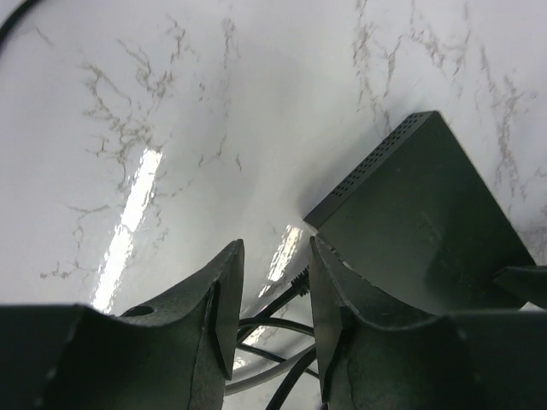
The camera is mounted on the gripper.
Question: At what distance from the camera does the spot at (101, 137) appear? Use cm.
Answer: 17.4 cm

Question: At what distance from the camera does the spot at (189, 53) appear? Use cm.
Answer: 17.7 cm

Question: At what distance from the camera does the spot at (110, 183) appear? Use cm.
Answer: 17.9 cm

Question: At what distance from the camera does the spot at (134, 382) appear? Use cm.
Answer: 4.5 cm

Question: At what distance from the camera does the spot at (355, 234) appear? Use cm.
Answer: 19.3 cm

